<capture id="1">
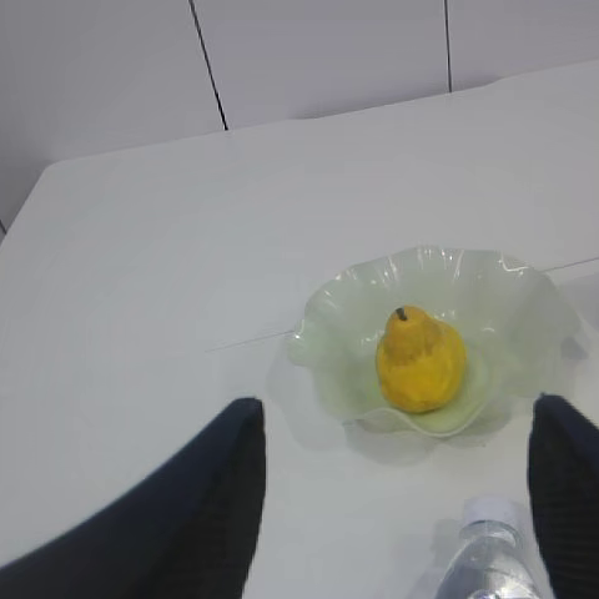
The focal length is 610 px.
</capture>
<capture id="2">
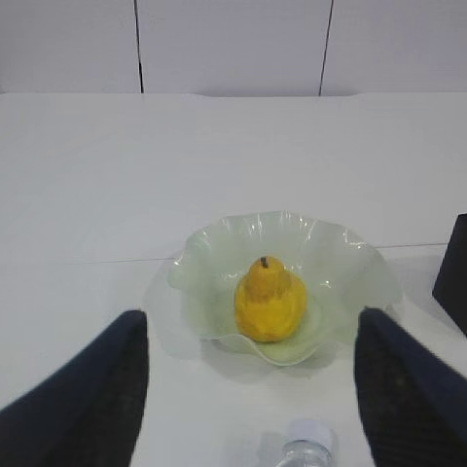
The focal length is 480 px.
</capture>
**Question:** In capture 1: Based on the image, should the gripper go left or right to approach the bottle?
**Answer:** right

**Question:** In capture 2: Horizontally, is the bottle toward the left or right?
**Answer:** right

